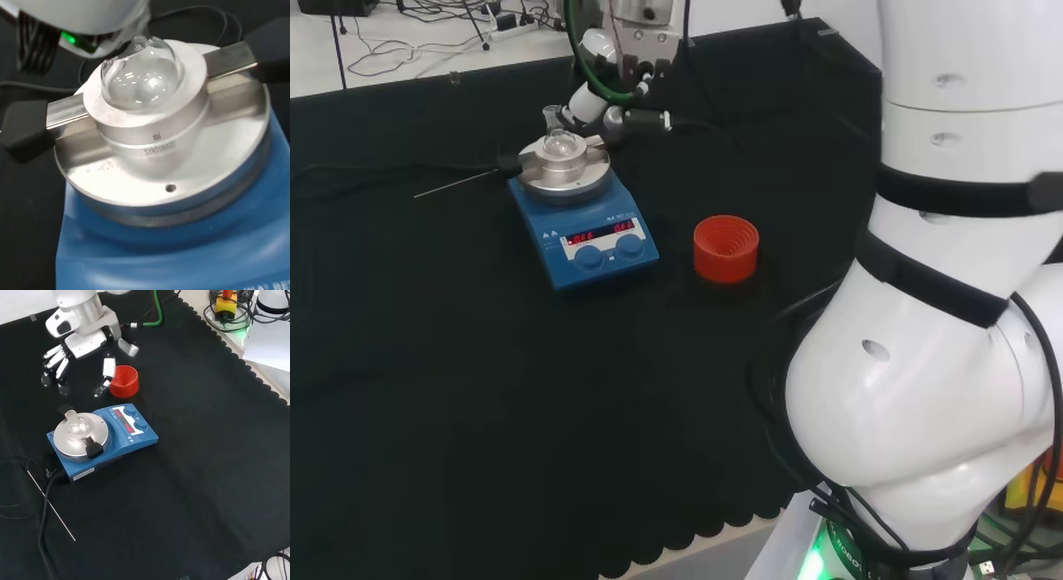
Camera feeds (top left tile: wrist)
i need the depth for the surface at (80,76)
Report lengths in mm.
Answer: approximately 449mm
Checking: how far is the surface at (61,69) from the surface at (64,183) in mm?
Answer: approximately 184mm
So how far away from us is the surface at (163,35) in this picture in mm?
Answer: approximately 463mm
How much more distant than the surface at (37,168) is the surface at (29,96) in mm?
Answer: approximately 81mm
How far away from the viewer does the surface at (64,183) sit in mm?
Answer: approximately 345mm
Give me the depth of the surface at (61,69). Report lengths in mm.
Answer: approximately 469mm
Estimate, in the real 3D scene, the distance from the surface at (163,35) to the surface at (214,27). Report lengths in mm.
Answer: approximately 61mm
